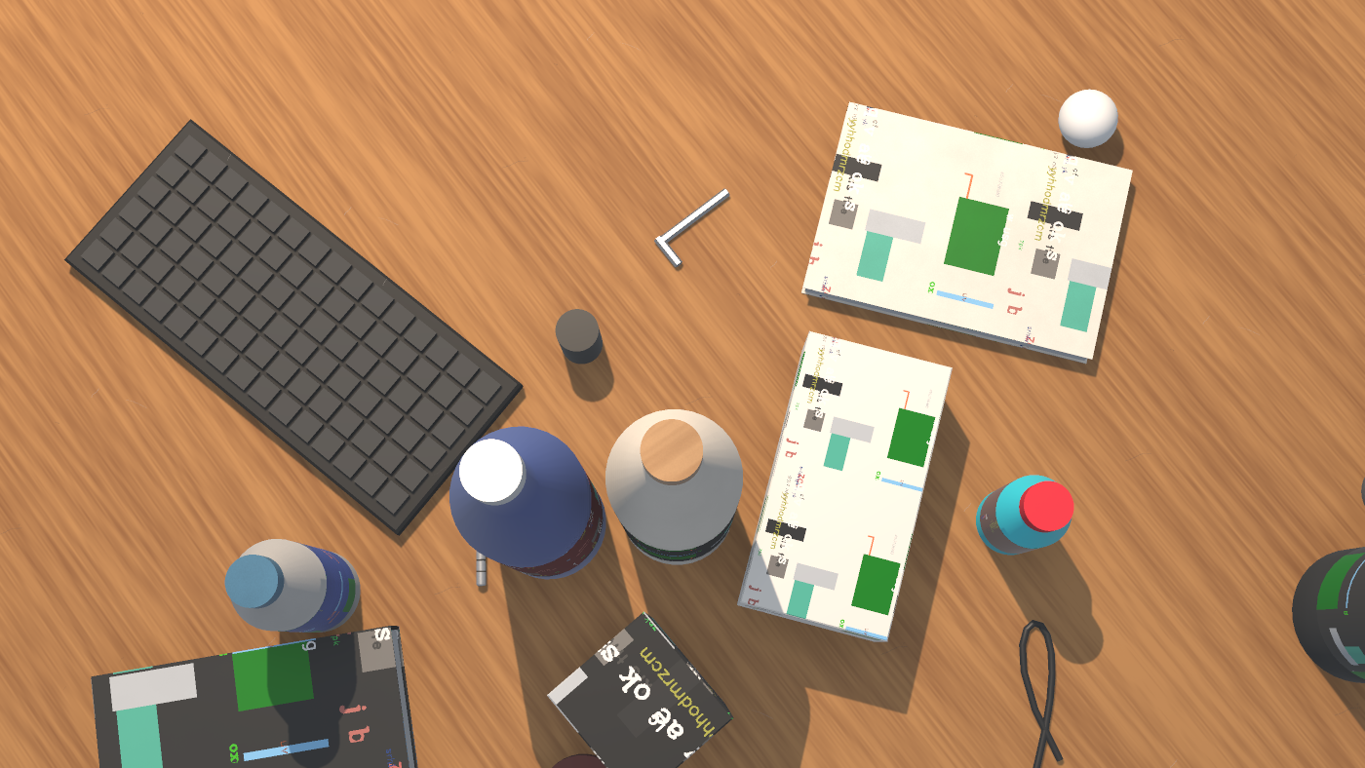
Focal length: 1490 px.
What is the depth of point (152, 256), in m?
1.020
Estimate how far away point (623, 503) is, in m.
0.805
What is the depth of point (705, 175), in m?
1.046
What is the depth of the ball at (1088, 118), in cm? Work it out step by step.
True size ≈ 3.9 cm
Endpoints: (1059, 118), (1117, 118)
Apparent size = 1117 − 1059 = 58 px
Depth = focal length × true size ÷ apparent size = 1490 × 3.9 ÷ 58 = 100.2 cm
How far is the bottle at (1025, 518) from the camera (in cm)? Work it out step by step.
True size ≈ 4.3 cm
Endpoints: (1013, 481), (1036, 548)
Apparent size = √((1036 − 1013)² + (548 − 481)²) = 71 px
Depth = focal length × true size ÷ apparent size = 1490 × 4.3 ÷ 71 = 90.2 cm
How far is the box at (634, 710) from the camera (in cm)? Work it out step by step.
True size ≈ 6.8 cm
Endpoints: (591, 748), (691, 663)
Apparent size = √((691 − 591)² + (748 − 663)²) = 131 px
Depth = focal length × true size ÷ apparent size = 1490 × 6.8 ÷ 131 = 77.3 cm
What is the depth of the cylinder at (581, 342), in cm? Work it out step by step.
True size ≈ 3.7 cm
Endpoints: (569, 311), (589, 362)
Apparent size = √((589 − 569)² + (362 − 311)²) = 55 px
Depth = focal length × true size ÷ apparent size = 1490 × 3.7 ÷ 55 = 100.2 cm
